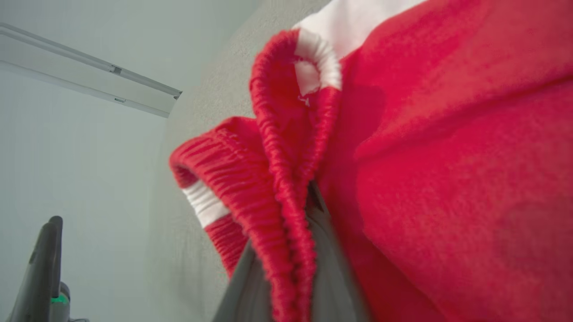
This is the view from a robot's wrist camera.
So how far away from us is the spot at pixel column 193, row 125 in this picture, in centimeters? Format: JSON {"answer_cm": 34}
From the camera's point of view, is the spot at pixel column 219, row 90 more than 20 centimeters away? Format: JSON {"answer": true}
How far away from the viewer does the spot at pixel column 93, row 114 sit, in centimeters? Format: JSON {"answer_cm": 78}
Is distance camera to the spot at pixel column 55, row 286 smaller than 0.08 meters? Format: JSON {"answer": false}
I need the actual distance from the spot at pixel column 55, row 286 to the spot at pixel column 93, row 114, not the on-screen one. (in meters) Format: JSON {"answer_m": 0.83}
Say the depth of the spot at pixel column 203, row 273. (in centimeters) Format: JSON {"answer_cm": 25}
